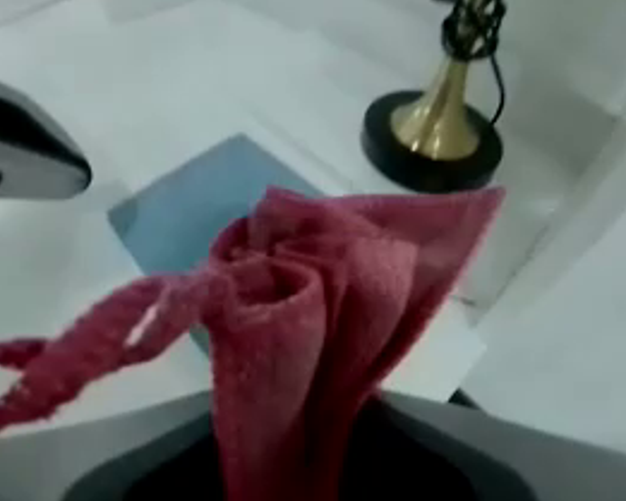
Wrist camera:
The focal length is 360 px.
> Checking: how far is the surface at (x=207, y=63) from the surface at (x=384, y=317)? In millimetres, please. Just the number.
438
> How far is the surface at (x=596, y=154) away from the surface at (x=562, y=116)? In millimetres, please. Just the number.
51
> Estimate the distance between the camera and the surface at (x=159, y=224). In millimetres, please. Just the number.
275
> how far apart the surface at (x=128, y=252) and the surface at (x=540, y=73)
In millimetres, please. Just the number.
413
> For this image, determine the depth of the surface at (x=540, y=73). In millimetres, please. Just the number.
302
> Estimate depth: the surface at (x=128, y=252). In millimetres, please. Just the number.
261
> In this picture, how far from the camera is the surface at (x=384, y=317)? In millimetres, please. Just the number.
96
> Need the closer of the surface at (x=207, y=63) and the surface at (x=562, y=116) to the camera.
surface at (x=562, y=116)
